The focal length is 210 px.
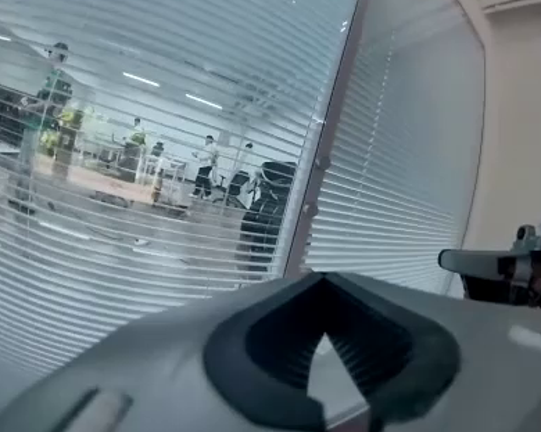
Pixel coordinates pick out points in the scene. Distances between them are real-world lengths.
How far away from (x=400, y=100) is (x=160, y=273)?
2.403ft

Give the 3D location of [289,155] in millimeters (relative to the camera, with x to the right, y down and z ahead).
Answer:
(35, -121, 411)

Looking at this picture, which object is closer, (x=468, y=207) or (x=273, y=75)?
(x=273, y=75)

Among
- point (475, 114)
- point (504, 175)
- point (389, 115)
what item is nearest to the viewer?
point (389, 115)

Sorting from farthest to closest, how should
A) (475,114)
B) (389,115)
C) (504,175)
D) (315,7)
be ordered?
(504,175) → (475,114) → (389,115) → (315,7)

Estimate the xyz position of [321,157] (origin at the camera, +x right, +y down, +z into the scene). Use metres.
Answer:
(0.101, -0.119, 0.405)

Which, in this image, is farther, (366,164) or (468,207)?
(468,207)

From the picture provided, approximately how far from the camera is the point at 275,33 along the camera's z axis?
1.053ft

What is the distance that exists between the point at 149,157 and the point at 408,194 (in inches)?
27.40

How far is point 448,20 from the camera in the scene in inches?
17.42

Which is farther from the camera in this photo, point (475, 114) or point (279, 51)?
point (475, 114)

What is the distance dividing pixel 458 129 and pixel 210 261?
1.028 meters

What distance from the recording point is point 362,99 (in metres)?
0.430

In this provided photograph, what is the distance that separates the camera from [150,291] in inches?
15.48

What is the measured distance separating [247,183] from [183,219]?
5.20 inches

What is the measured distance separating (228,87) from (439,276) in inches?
45.08

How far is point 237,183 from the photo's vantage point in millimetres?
395

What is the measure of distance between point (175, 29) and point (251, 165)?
0.286 m

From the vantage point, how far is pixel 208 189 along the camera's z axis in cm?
38.1

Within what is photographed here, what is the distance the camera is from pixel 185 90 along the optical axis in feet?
1.040

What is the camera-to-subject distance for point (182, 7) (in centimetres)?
25.9

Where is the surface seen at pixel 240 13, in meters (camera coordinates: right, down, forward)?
(-0.081, -0.376, 0.290)

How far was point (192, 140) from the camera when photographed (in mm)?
348
